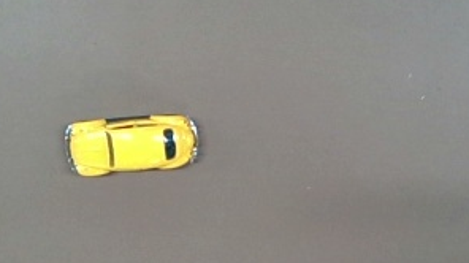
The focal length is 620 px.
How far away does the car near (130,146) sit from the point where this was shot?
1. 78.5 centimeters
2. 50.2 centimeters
2

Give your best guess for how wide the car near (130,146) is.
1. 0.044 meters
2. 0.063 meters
1

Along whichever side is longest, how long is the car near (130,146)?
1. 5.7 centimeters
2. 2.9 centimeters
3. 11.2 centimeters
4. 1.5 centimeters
3

